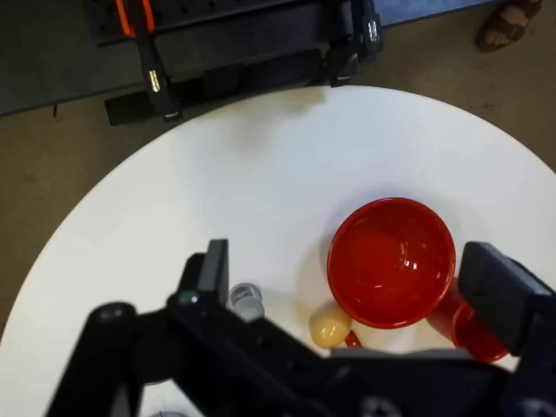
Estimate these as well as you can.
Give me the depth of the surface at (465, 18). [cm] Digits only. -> 137.9
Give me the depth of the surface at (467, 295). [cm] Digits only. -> 15.9
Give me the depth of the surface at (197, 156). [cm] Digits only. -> 53.8
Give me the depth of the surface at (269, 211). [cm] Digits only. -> 55.9
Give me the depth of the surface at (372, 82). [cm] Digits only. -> 135.5
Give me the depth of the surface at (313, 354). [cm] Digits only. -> 8.9
